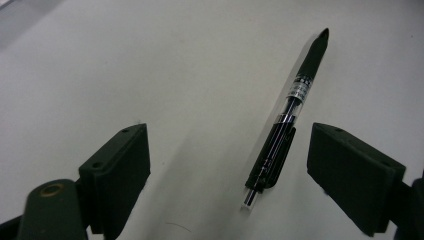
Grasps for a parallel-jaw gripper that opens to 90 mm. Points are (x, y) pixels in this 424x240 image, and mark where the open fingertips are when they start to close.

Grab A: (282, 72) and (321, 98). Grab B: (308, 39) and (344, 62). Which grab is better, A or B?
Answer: A

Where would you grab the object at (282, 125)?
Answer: [[270, 74], [329, 103]]

